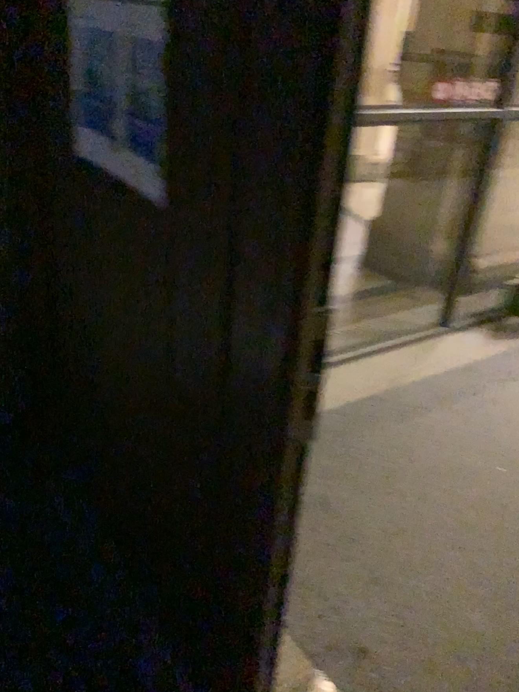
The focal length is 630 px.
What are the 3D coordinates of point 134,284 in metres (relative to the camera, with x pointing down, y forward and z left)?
(-0.12, 1.25, 0.25)

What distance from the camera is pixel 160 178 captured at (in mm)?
1019

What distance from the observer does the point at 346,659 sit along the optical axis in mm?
1651

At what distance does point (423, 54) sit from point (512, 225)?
1.17 m

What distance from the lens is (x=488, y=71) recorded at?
3401mm

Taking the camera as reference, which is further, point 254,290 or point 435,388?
point 435,388

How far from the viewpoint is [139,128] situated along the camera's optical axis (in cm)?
109

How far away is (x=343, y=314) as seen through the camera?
3488 millimetres

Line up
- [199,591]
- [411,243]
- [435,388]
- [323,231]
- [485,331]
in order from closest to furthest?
[323,231] → [199,591] → [435,388] → [485,331] → [411,243]

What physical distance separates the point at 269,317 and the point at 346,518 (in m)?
1.45

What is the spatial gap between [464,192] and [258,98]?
10.9 feet

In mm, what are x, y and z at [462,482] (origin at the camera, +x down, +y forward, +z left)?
(501, 2318, -743)

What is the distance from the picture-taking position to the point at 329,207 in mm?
715

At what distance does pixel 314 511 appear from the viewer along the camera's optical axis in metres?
2.11

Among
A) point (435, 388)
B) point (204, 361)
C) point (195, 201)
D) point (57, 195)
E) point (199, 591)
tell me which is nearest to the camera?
point (195, 201)

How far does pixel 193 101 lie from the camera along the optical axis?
89 cm

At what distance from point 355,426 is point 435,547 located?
2.13ft

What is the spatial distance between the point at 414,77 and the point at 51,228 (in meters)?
2.85

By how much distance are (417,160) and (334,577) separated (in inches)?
114

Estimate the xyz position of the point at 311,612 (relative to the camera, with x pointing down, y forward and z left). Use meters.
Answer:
(0.74, 1.77, -0.14)

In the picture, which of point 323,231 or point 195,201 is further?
point 195,201

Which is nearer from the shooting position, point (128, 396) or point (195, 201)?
point (195, 201)

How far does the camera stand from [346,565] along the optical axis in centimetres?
193
